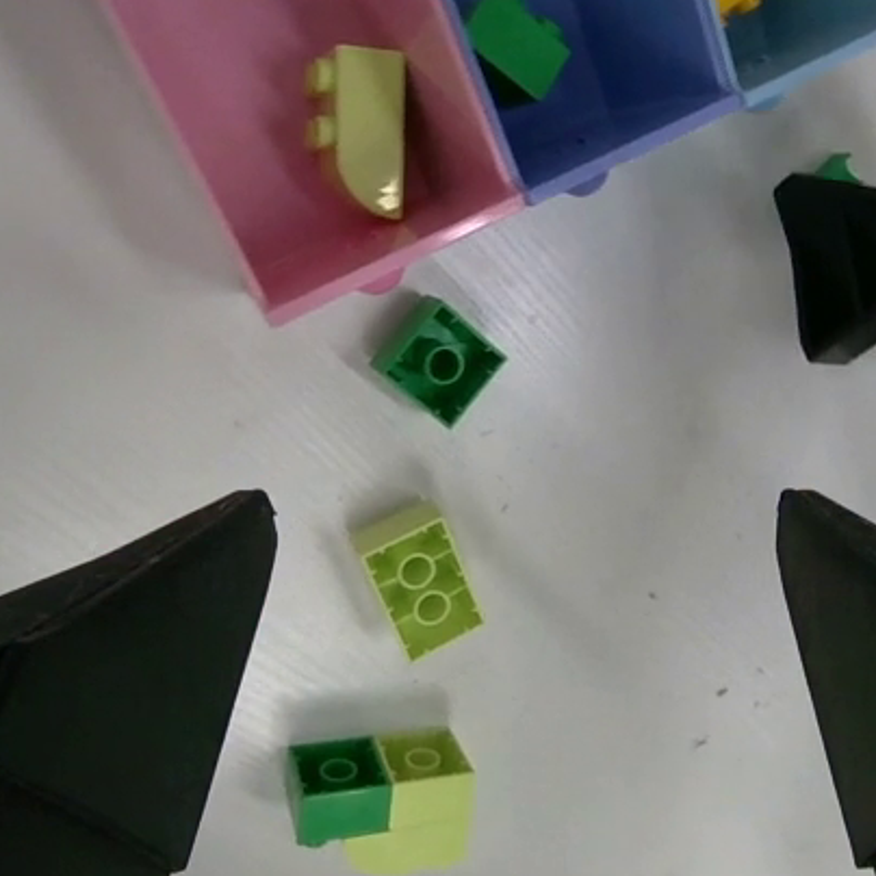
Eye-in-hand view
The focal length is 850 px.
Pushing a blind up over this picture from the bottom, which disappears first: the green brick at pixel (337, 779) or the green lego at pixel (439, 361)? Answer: the green brick
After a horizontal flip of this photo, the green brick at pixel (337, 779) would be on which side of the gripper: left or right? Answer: right
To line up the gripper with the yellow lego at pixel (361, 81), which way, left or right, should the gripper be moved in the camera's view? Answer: left
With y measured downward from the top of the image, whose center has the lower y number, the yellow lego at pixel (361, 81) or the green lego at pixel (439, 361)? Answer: the yellow lego
